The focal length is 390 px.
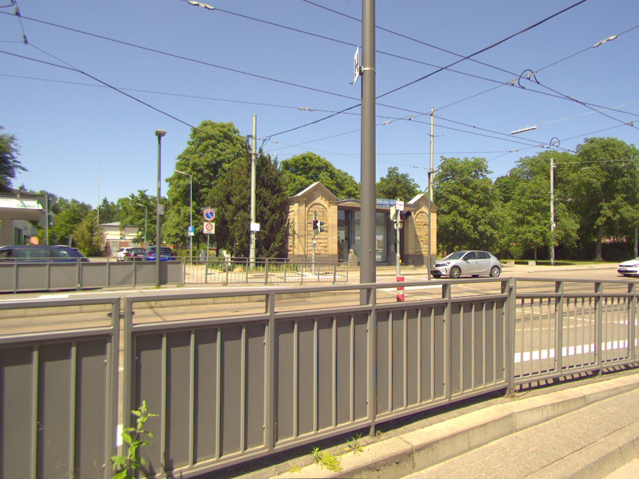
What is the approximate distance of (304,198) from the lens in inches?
958

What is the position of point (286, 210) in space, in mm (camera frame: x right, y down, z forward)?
(-2064, -1741, 24996)

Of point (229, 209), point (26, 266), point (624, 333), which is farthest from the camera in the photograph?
point (229, 209)

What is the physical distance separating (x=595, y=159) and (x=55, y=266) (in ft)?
168

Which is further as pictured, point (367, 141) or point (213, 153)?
point (213, 153)

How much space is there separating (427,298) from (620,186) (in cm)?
4790

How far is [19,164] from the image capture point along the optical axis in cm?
2750

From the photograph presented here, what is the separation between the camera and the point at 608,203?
44671 mm

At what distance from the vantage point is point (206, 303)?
33.5ft

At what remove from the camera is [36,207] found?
20190 millimetres

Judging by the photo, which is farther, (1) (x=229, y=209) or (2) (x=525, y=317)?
(1) (x=229, y=209)

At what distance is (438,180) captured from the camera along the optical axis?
114 ft

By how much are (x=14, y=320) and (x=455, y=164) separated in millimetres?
31856

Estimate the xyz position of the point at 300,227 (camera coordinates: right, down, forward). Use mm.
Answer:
(-1145, -703, 24188)

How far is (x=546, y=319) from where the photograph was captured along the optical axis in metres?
8.08

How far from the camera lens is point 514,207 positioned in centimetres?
4329

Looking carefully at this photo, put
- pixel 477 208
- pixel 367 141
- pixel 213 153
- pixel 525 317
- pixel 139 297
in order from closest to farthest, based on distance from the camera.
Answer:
pixel 367 141 → pixel 525 317 → pixel 139 297 → pixel 477 208 → pixel 213 153

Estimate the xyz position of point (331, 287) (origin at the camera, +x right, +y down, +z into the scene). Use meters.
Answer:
(0.39, 1.52, 13.00)

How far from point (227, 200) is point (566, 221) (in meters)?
33.8

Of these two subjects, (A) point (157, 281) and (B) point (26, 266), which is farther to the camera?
(A) point (157, 281)

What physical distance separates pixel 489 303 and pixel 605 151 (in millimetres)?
45057

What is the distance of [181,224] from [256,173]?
603 inches

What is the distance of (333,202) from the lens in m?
25.3
